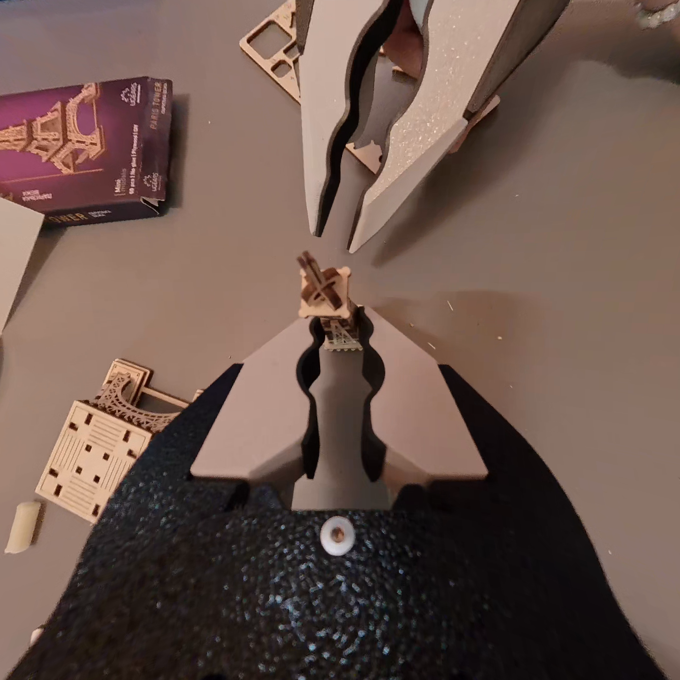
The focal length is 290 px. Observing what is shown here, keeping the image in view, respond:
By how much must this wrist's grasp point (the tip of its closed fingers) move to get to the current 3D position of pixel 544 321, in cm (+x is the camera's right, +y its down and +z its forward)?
(11.7, 0.4, 1.1)

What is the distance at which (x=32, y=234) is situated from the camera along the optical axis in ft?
0.613

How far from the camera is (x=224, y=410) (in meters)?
0.079

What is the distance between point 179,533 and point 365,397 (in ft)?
0.402

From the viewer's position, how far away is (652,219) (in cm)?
16.6

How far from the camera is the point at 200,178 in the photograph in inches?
7.76

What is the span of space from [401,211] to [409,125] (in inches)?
3.02

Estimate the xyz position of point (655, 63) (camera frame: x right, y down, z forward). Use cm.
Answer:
(19.7, -17.3, 17.8)

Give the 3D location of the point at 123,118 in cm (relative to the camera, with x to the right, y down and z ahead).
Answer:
(-14.3, -14.6, 18.8)

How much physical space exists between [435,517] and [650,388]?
18.1cm

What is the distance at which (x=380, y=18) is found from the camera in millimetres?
98

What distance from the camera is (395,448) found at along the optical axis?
6.9cm

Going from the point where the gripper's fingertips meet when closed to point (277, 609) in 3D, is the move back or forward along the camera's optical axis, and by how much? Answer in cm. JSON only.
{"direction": "back", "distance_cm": 11.1}

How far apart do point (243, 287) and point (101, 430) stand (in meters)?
0.105

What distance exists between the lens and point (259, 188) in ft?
0.631

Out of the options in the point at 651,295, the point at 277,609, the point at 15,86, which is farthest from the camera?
the point at 15,86

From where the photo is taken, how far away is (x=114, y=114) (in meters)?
0.189

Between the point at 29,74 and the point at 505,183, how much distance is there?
1.195 ft

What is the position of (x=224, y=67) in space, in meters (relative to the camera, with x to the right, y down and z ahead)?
(-0.084, -0.199, 0.208)

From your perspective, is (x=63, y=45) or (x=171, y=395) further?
(x=63, y=45)

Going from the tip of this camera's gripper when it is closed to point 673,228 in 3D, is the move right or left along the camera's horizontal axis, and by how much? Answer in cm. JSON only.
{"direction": "right", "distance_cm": 19.1}

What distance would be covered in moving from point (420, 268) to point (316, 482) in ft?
0.460

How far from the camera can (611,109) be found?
0.177 meters

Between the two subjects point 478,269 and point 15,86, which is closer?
point 478,269

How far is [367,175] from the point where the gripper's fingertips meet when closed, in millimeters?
101

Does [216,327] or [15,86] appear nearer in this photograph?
[216,327]

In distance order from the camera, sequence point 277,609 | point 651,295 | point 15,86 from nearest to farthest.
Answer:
point 277,609
point 651,295
point 15,86
